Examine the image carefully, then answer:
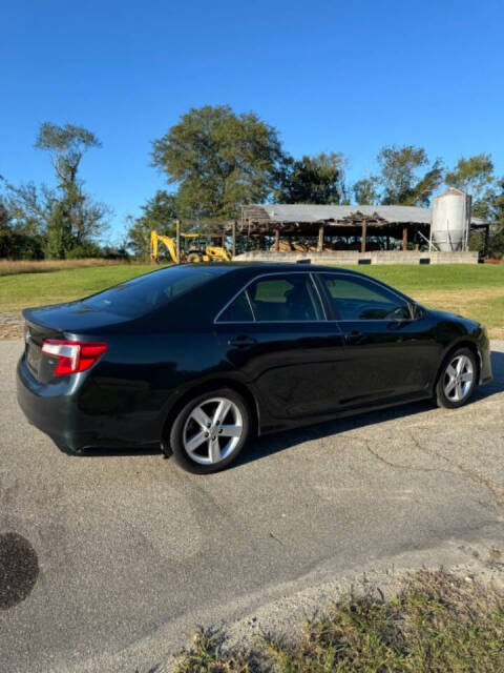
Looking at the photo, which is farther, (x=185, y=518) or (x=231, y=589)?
(x=185, y=518)

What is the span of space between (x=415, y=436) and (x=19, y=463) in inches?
130

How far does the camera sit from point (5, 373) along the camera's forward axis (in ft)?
19.6

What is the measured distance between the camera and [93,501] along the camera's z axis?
2988 mm

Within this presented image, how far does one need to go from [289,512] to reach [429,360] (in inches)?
94.9

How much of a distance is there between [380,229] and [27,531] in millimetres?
38957

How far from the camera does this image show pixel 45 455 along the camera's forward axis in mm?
3580

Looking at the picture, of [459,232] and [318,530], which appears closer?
[318,530]

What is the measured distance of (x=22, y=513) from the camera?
281cm

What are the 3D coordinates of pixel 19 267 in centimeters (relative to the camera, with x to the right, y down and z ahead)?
(-1622, -480, 3186)

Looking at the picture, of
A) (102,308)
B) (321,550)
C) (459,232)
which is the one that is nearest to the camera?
(321,550)

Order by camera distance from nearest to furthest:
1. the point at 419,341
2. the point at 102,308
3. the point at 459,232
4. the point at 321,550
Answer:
the point at 321,550
the point at 102,308
the point at 419,341
the point at 459,232

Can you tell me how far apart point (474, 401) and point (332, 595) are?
3726 mm

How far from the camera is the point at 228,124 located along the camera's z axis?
2083 inches

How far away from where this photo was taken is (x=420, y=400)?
4645 millimetres

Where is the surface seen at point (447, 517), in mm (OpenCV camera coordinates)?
(1224, 1132, 2855)

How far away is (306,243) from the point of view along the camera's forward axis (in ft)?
143

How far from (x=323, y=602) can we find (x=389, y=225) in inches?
1423

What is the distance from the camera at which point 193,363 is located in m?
3.15

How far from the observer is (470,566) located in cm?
241

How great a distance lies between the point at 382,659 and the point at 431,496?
4.92 ft

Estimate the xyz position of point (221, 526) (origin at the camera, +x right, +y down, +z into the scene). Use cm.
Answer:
(-19, 113, 273)

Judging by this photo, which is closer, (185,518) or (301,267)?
(185,518)
